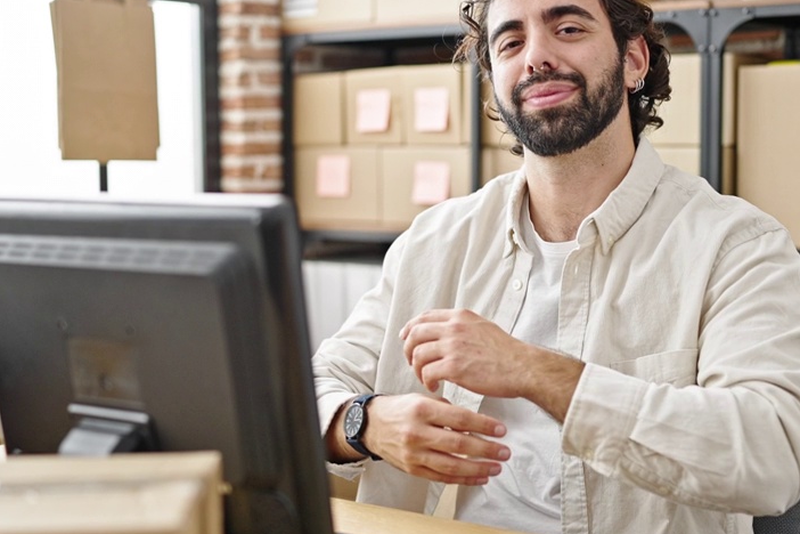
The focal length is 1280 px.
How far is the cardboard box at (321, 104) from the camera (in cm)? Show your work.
Edge pixels: (318, 73), (317, 146)
True span ≈ 19.9 cm
Span in the image = √((318 - 317)² + (146 - 73)²) = 73 px
Distance = focal length × true span / span in the image = 1280 × 19.9 / 73 = 348.9 cm
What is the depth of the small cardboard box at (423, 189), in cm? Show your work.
Edge pixels: (380, 188), (470, 188)
True span ≈ 23.3 cm
Span in the image = 470 - 380 = 90 px
Distance = focal length × true span / span in the image = 1280 × 23.3 / 90 = 331.4 cm
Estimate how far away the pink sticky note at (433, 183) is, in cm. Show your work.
Edge pixels: (430, 160), (430, 205)
True span ≈ 11.6 cm
Span in the image = 205 - 160 = 45 px
Distance = focal length × true span / span in the image = 1280 × 11.6 / 45 = 330.0 cm
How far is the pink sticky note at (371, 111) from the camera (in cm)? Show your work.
Edge pixels: (373, 88), (373, 133)
True span ≈ 11.6 cm
Span in the image = 133 - 88 = 45 px
Distance = focal length × true span / span in the image = 1280 × 11.6 / 45 = 330.0 cm
